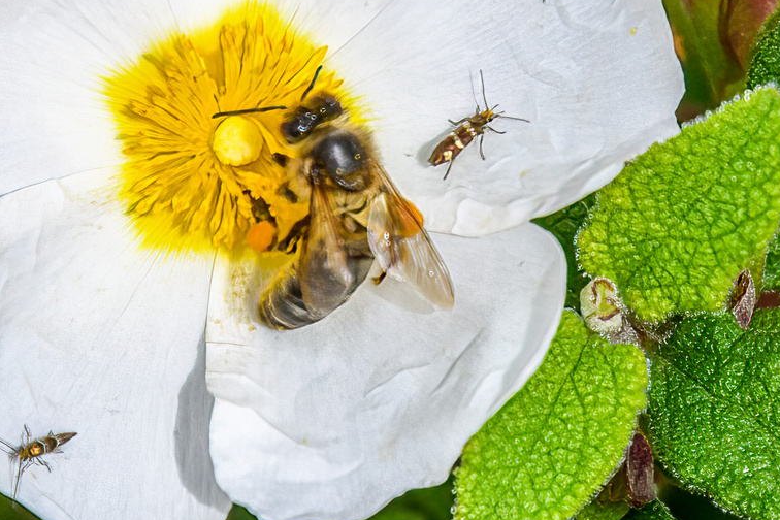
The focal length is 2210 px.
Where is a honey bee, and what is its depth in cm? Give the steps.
Position in the image: (347, 224)
Opposite edges: (317, 73), (354, 291)
Span in the image = √((354 - 317)² + (291 - 73)²) = 221 px
Actual span ≈ 1.2 cm
Depth = focal length · actual span / span in the image = 2210 · 1.2 / 221 = 12.0 cm
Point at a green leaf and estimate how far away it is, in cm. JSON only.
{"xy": [773, 429], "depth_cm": 11.5}
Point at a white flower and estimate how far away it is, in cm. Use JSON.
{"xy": [126, 174], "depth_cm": 12.6}
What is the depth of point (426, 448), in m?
0.114
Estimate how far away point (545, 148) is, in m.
0.120
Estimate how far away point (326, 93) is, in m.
0.126
